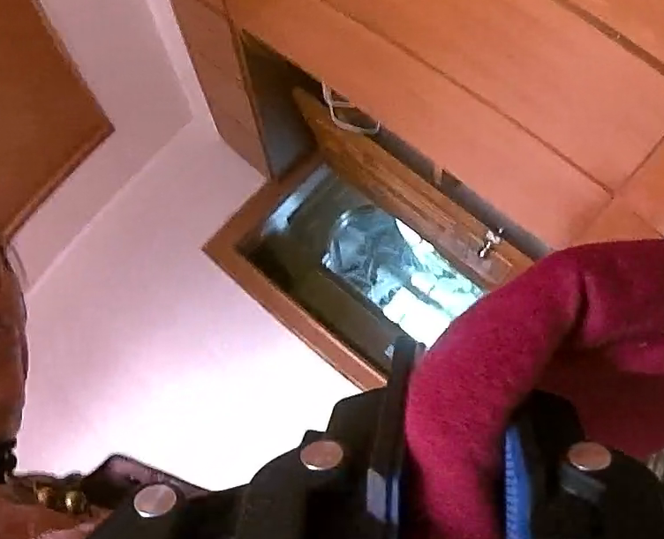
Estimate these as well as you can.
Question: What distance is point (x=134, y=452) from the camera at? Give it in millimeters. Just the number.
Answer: 2536

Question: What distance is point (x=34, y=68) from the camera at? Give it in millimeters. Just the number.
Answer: 1900

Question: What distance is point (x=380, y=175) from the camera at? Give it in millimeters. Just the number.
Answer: 2437

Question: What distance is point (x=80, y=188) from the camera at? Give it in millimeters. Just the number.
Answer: 2643

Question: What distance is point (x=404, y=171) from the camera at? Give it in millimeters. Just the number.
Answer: 2185

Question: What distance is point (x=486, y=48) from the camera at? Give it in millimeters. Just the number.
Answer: 983

